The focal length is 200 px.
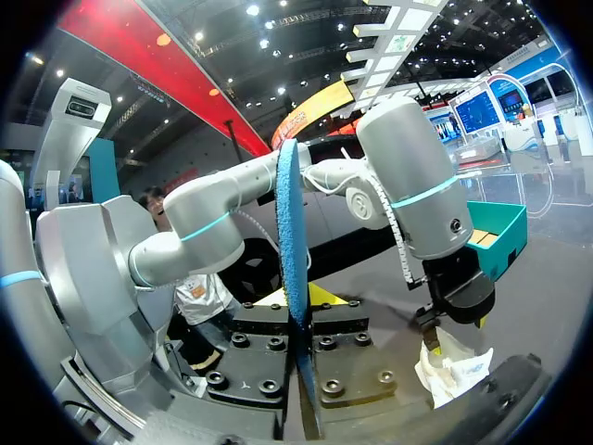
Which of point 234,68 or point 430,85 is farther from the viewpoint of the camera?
point 430,85

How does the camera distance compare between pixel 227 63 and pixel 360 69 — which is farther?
pixel 360 69

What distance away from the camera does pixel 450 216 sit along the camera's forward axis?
0.163 metres

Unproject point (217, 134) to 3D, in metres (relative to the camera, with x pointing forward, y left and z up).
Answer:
(5.615, 2.707, 2.551)

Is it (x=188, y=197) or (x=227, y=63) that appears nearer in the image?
(x=188, y=197)

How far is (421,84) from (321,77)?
13.787 feet

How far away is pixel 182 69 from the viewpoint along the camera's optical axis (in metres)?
3.261

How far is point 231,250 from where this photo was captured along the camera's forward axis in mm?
357

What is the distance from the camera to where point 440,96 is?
225.17 inches

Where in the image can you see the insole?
(289,241)

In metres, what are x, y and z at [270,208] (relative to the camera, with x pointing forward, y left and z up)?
(2.657, 0.418, 0.076)

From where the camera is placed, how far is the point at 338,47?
4.275 m

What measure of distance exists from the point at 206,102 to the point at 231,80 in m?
0.973

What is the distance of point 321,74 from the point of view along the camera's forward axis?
209.82 inches

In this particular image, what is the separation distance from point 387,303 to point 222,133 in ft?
21.589

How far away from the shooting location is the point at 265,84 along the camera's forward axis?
16.609 feet

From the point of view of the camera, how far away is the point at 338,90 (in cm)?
568.2

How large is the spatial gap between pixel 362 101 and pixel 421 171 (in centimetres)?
757.2
